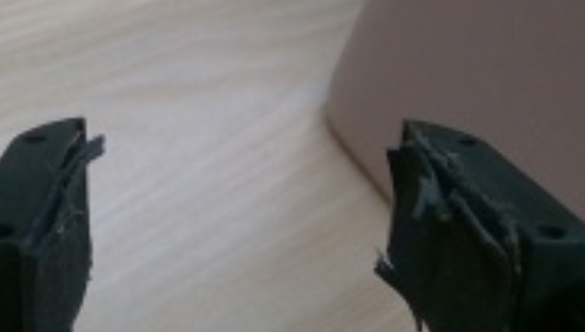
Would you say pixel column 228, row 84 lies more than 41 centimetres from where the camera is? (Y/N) N
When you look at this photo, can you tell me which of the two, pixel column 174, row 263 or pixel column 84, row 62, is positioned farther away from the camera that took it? pixel column 84, row 62
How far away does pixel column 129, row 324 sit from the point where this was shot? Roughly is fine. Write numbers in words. eighteen centimetres
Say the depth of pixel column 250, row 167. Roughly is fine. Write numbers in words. twenty-two centimetres
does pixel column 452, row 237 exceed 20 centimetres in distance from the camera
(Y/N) N
